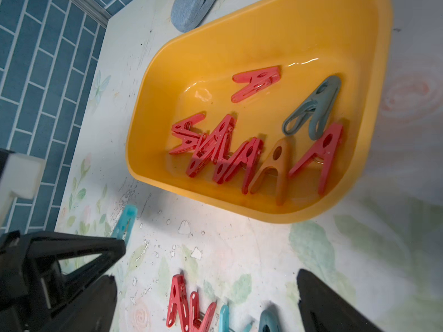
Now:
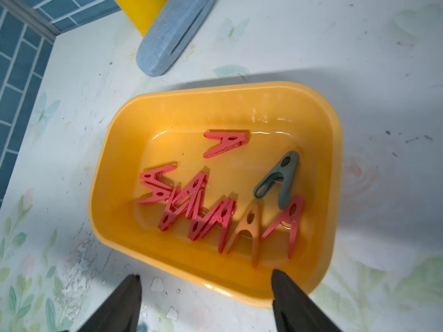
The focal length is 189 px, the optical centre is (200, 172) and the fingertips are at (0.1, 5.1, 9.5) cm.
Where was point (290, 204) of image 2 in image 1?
[324, 135]
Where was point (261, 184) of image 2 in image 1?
[291, 118]
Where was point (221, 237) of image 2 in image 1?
[245, 177]
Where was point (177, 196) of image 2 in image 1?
[204, 142]
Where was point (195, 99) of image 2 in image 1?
[222, 31]
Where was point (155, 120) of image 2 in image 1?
[185, 71]
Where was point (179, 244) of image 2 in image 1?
[204, 186]
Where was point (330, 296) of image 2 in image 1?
[370, 238]
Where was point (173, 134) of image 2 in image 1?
[203, 85]
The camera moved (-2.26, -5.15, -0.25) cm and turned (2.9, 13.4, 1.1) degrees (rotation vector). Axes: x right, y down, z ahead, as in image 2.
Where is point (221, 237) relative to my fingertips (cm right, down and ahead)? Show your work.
Match in image 1: (245, 177)
Lens distortion: small, but non-square pixels can throw off triangulation
Depth by eye ≈ 20.7 cm
Right of the camera ≈ 2.3 cm
Down from the camera ≈ 6.6 cm
From the fingertips = (right, down, depth) - fingertips = (2.3, 6.6, 20.7) - (0.1, 5.1, 9.5) = (2.2, 1.5, 11.2) cm
Is that point where the fingertips would close? no
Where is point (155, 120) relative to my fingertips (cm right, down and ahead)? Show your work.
Match in image 1: (185, 71)
Lens distortion: small, but non-square pixels can throw off triangulation
Depth by eye ≈ 26.1 cm
Right of the camera ≈ -6.2 cm
Down from the camera ≈ -6.8 cm
From the fingertips = (right, down, depth) - fingertips = (-6.2, -6.8, 26.1) - (0.1, 5.1, 9.5) = (-6.3, -11.9, 16.6) cm
Is that point where the fingertips would close? no
